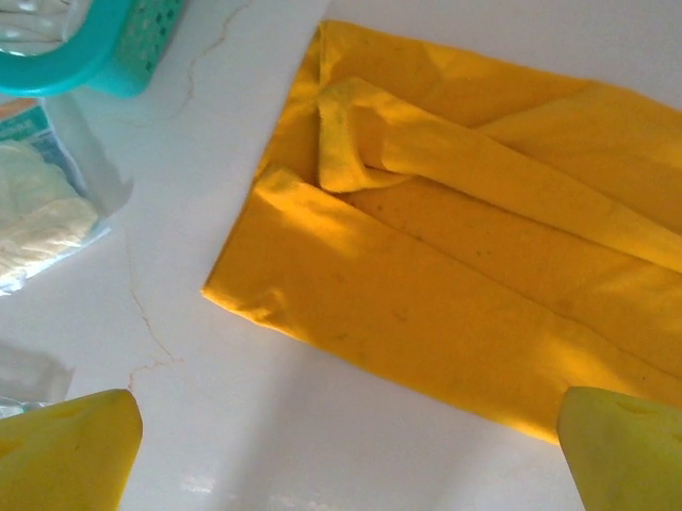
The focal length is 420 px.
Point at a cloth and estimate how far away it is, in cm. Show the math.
Location: (460, 223)
Endpoints: (425, 393), (546, 72)
Apparent size = sqrt((546 - 425)^2 + (393 - 72)^2) = 343 px
Physical size: about 21.2 cm
Depth = focal length * physical size / apparent size = 420 * 21.2 / 343 = 26.0 cm
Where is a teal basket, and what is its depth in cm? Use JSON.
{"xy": [133, 45], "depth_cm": 19.6}
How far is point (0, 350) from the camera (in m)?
0.236
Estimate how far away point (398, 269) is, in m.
0.253
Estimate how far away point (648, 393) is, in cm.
25.6
